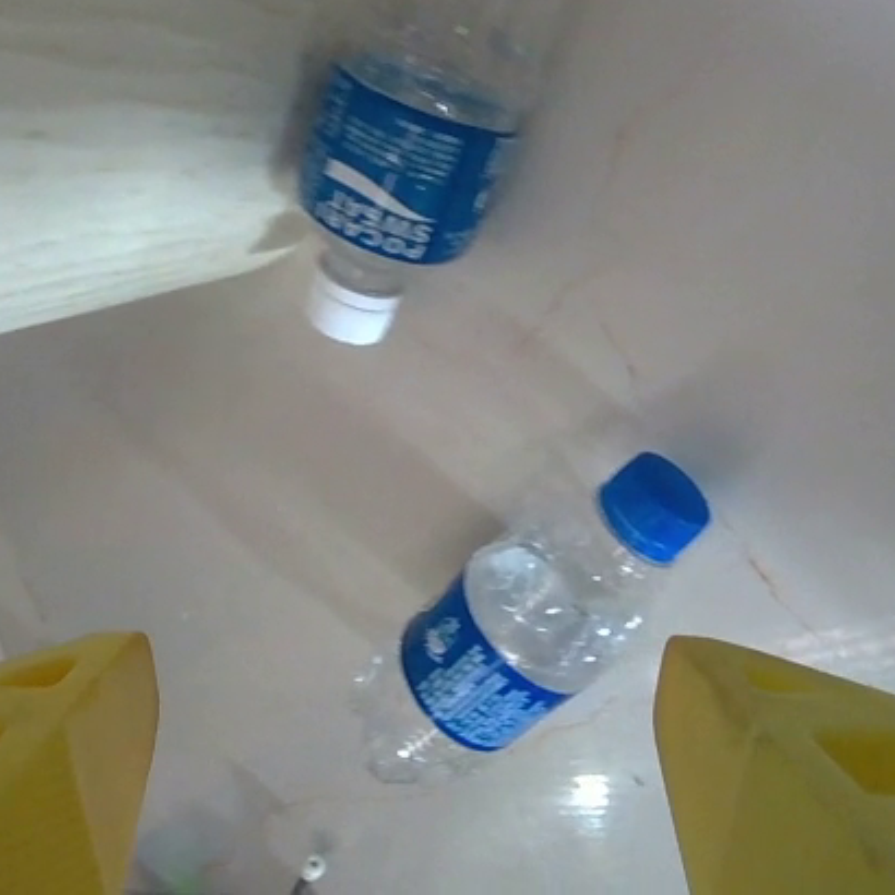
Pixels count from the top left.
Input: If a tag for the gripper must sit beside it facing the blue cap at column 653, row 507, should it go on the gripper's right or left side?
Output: right
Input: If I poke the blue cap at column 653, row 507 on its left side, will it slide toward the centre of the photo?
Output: no
